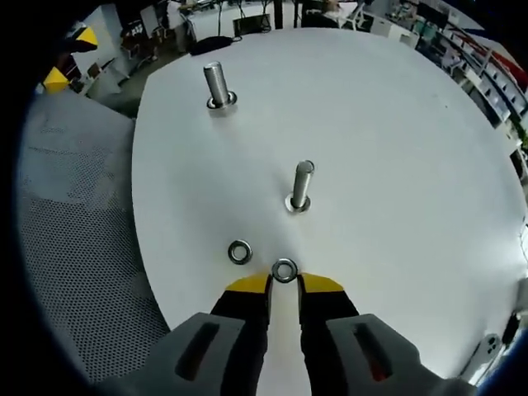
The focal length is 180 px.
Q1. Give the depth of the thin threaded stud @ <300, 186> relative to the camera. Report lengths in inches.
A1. 4.0 inches

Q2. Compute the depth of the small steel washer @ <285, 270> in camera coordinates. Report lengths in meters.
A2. 0.124 meters

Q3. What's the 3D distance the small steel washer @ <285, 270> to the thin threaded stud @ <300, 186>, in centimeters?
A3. 6.6 centimeters

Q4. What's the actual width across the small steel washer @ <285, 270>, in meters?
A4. 0.019 meters

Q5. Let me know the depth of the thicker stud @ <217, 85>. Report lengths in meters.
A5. 0.150 meters

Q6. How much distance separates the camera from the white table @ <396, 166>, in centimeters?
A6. 15.6 centimeters

